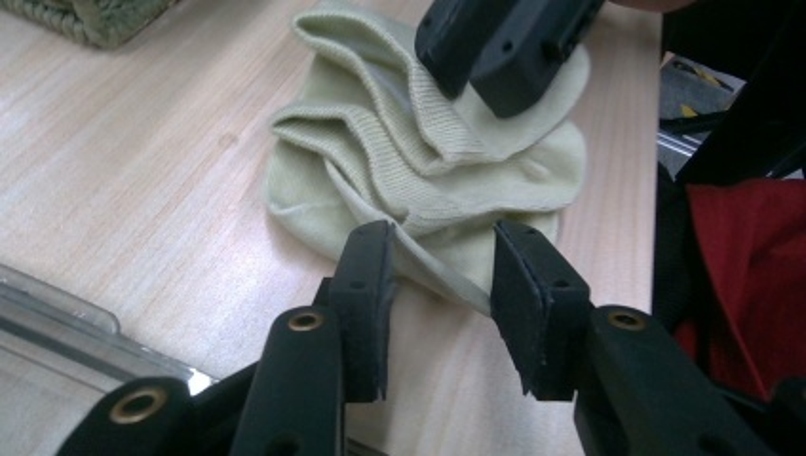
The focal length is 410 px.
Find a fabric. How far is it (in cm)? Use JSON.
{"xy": [392, 154], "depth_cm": 10.8}
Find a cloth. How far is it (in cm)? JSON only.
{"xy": [740, 335], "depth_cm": 20.8}
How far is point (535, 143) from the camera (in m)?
0.120
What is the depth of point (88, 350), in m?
0.097
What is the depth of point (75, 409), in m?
0.091
